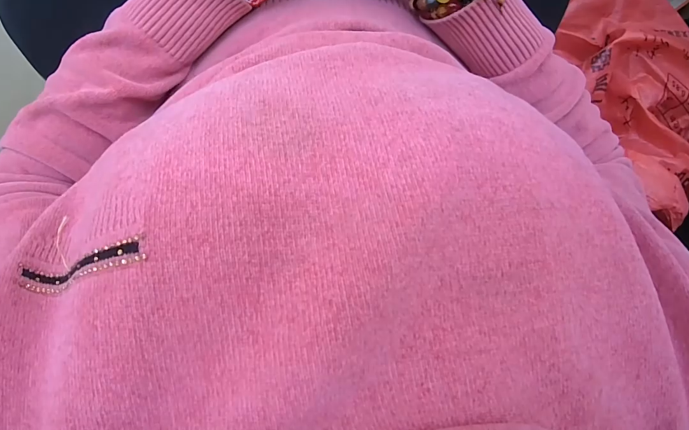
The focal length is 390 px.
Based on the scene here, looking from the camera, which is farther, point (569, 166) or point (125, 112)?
point (125, 112)

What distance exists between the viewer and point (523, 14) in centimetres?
22.6

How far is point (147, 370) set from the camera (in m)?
0.10

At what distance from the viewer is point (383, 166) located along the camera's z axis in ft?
0.45

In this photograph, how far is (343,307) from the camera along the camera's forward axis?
0.12m

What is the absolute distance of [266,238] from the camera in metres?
0.12

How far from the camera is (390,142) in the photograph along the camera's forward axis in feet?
0.47

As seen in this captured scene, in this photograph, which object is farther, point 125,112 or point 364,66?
point 125,112

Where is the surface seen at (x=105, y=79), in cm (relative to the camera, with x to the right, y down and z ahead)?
(-14.9, -8.5, 20.2)

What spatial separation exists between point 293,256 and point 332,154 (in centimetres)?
4.0

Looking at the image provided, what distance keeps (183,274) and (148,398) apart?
0.141 feet

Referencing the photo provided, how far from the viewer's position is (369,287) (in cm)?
11.7

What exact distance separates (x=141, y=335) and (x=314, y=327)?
54 millimetres

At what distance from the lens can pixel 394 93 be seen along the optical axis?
15.5cm

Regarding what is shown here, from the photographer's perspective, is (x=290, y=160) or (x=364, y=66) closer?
(x=290, y=160)

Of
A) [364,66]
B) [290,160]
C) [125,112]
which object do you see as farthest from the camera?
[125,112]

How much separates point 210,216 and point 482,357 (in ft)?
0.34

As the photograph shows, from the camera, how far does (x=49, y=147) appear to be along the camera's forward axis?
199 millimetres

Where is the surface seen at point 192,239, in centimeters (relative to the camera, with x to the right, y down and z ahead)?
(-4.8, 0.9, 11.8)

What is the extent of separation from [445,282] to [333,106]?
0.08 m

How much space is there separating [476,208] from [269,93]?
0.09 metres

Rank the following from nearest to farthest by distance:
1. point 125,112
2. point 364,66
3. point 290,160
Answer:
point 290,160
point 364,66
point 125,112

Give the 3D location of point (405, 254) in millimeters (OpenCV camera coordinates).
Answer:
(19, 13, 123)
